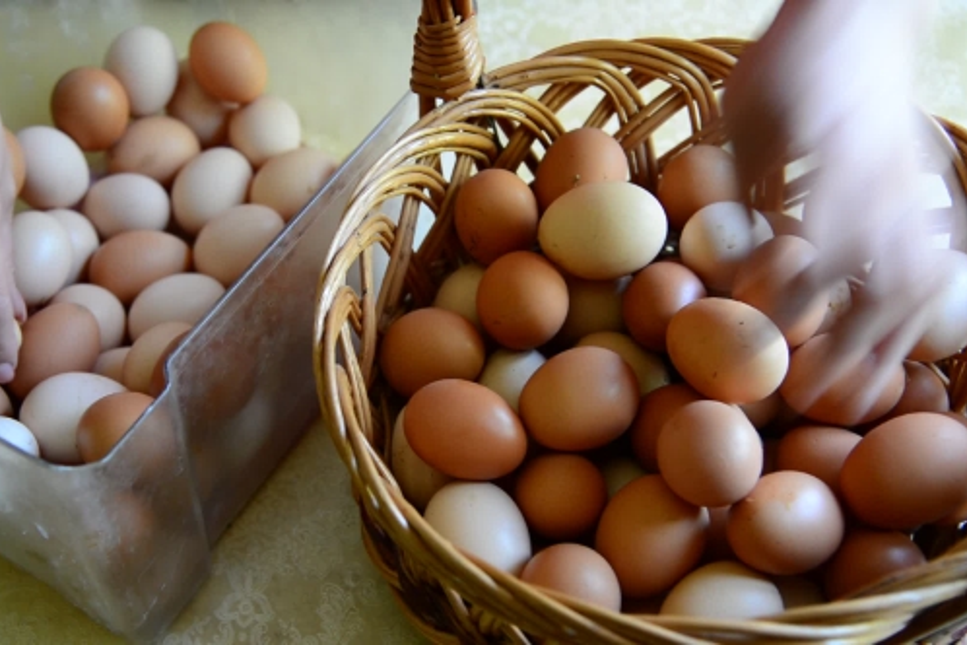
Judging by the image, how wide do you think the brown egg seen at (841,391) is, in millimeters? Maybe 41 mm.
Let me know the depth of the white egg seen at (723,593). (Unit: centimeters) 58.8 cm or so.
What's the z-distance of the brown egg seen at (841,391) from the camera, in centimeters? About 63.5 cm.
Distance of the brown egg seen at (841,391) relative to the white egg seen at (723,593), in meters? I get 0.116 m.
